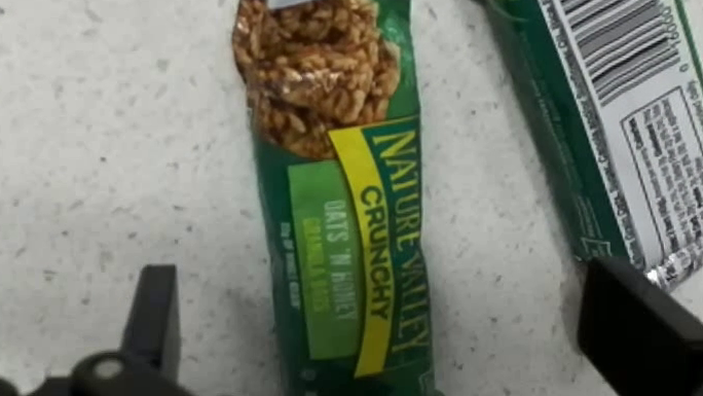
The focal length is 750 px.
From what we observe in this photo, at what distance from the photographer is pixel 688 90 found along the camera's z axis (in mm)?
211

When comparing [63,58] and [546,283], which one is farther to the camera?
[546,283]

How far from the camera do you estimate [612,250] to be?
221 millimetres

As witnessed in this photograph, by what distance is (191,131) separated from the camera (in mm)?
192

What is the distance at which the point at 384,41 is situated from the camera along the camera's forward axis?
7.20 inches

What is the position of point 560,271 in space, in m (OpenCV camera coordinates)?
(0.063, 0.022, 0.241)

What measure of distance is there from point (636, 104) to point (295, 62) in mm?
92

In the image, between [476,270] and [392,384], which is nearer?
[392,384]

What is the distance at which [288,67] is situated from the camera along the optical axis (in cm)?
17.5

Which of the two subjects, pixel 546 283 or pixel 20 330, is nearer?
pixel 20 330

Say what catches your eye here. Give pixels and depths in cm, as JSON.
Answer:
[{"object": "barcoded bar", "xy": [607, 92], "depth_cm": 20.2}, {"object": "granola bar", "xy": [345, 205], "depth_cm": 18.4}]

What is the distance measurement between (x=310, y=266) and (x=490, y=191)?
0.07m

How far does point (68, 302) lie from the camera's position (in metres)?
0.19

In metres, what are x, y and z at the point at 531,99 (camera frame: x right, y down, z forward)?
(0.047, -0.026, 0.209)

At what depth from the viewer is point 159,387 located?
0.10 meters

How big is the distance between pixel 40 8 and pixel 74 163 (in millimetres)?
39

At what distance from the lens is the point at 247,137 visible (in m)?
0.20
